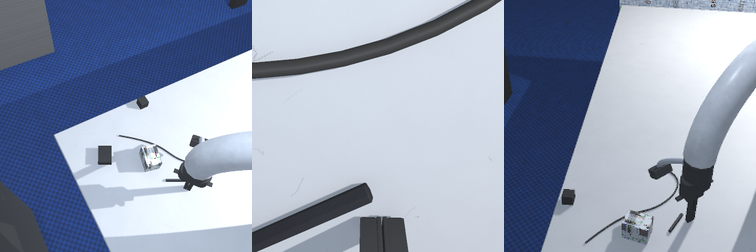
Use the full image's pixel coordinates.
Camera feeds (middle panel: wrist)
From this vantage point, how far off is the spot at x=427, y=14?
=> I'd estimate 75mm.
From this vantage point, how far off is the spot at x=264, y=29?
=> I'd estimate 69mm.
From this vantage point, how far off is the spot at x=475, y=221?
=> I'd estimate 130mm.
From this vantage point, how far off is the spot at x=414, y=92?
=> I'd estimate 87mm.
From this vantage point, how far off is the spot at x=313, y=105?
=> I'd estimate 83mm.
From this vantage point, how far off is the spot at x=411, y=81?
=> I'd estimate 85mm.
